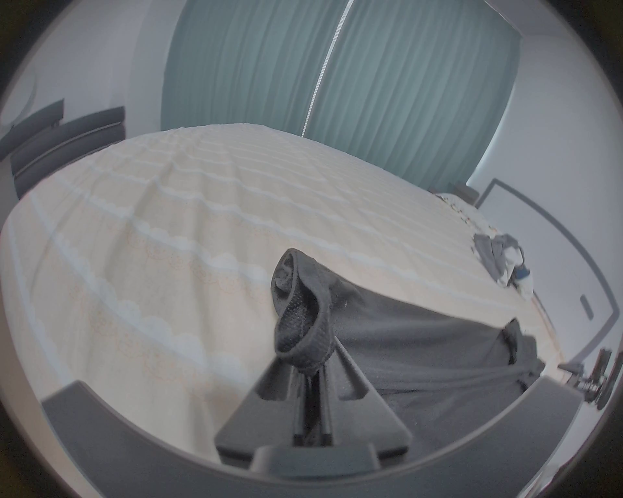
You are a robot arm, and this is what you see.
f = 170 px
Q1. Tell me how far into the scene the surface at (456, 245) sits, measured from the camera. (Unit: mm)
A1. 410 mm

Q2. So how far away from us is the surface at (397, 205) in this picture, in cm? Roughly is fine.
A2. 46 cm

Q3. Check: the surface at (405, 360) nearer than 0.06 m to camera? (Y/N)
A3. N

